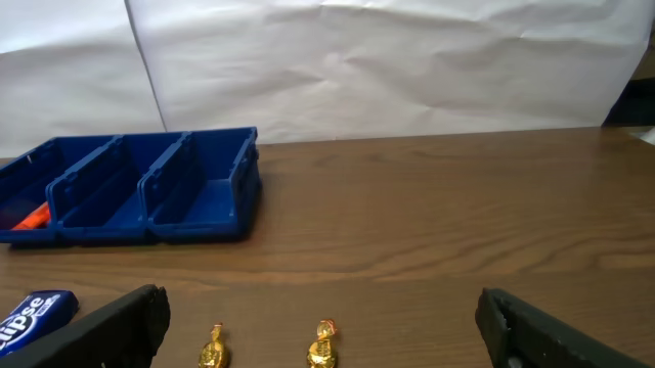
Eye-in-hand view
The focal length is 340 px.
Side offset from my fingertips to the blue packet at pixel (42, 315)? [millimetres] left: 239
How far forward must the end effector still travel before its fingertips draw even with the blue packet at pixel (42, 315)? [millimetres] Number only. 116
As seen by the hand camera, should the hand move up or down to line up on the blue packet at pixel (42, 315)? down
